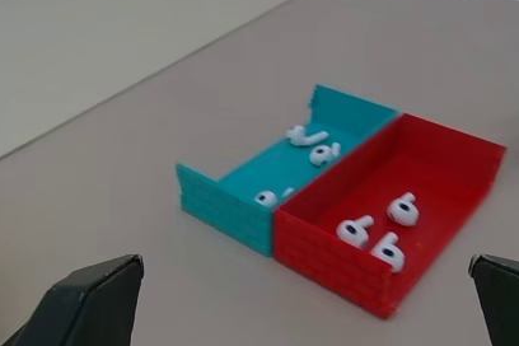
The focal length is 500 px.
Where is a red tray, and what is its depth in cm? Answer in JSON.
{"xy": [439, 163], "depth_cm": 34.3}
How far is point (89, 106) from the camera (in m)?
0.418
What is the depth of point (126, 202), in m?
0.317
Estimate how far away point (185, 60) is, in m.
0.492
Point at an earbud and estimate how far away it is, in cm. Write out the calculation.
Location: (388, 248)
Edges: (379, 240), (404, 260)
Size in the image = √((404 - 379)² + (260 - 240)²) = 32 px
Real size ≈ 1.7 cm
Distance = focal length · real size / size in the image = 500 · 1.7 / 32 = 26.6 cm
